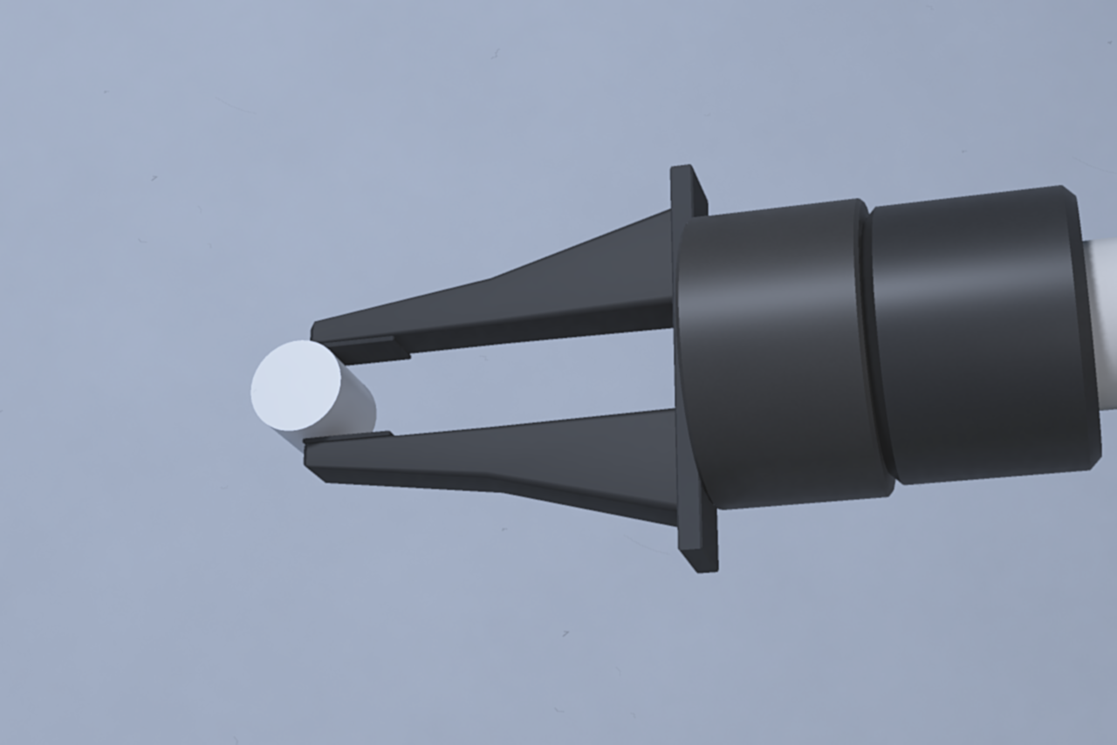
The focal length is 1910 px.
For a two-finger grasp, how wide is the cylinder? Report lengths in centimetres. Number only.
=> 2.9
